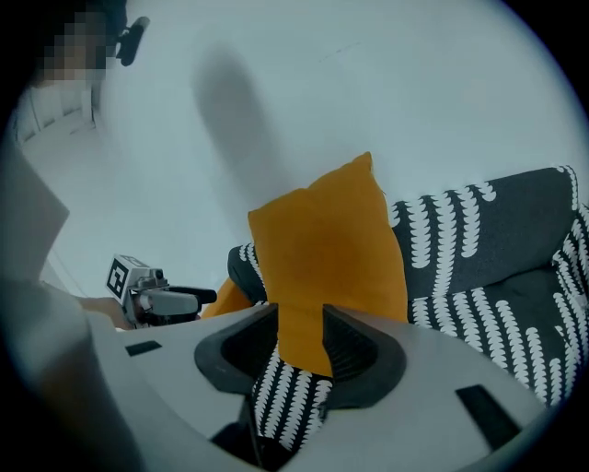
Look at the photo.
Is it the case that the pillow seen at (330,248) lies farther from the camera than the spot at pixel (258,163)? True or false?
false

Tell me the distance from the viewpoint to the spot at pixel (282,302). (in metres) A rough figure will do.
about 0.33 m

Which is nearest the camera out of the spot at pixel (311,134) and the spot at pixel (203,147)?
the spot at pixel (311,134)

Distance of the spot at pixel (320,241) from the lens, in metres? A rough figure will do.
about 0.27 m

